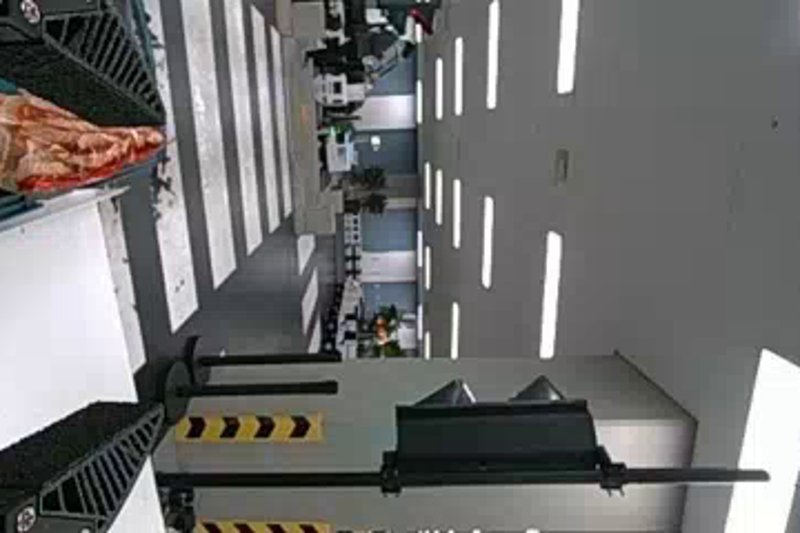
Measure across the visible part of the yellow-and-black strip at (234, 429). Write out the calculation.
True size ≈ 77.6 cm
Edges: (176, 429), (321, 429)
Size in pixels = 321 − 176 = 145 px
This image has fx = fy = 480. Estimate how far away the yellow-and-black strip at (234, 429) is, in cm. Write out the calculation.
Depth = focal length × true size / size in pixels = 480 × 77.6 / 145 = 256.9 cm
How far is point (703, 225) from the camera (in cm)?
232.0
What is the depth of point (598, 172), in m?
3.359
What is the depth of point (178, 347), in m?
2.685
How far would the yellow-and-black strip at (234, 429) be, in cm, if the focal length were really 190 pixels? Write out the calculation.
Depth = focal length × true size / size in pixels = 190 × 77.6 / 145 = 101.7 cm
